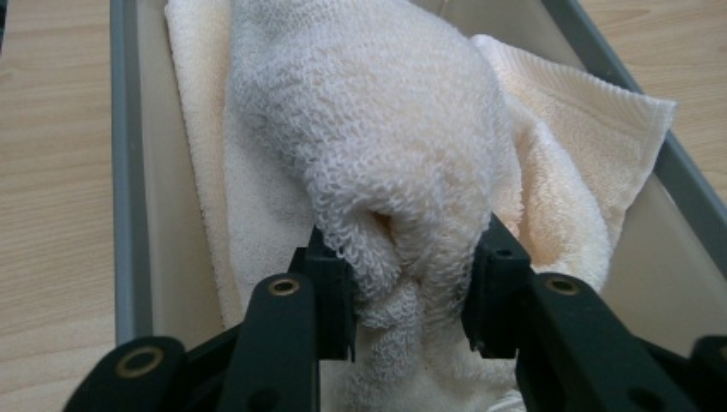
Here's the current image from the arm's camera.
The distance separating the cream towel at [566, 198] and the bin at [126, 172] is roughly 14.1 centimeters.
The camera sees the bin at [126, 172] at a depth of 10.9 centimeters.
Between the cream towel at [566, 198] and the surface at [477, 170], the greater distance from the camera belongs to the cream towel at [566, 198].
The surface at [396, 224] appears at a camera distance of 7.8 centimeters.
The surface at [146, 121] is farther from the camera than the surface at [180, 385] by 7.4 centimeters.
The camera sees the surface at [395, 109] at a depth of 7.8 centimeters.
Depth-wise, the surface at [83, 194] exceeds the surface at [144, 260] by 9.7 centimeters.
